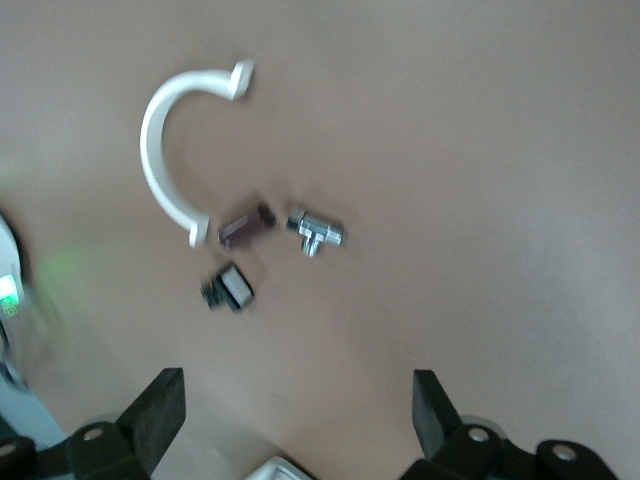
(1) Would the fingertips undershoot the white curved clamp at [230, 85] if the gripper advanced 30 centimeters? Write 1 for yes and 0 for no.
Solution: 0
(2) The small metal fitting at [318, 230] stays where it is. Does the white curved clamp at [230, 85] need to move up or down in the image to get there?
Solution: down
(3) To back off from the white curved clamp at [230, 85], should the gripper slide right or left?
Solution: right
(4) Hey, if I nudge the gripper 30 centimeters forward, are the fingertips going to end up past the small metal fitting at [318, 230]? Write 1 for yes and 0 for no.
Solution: 1
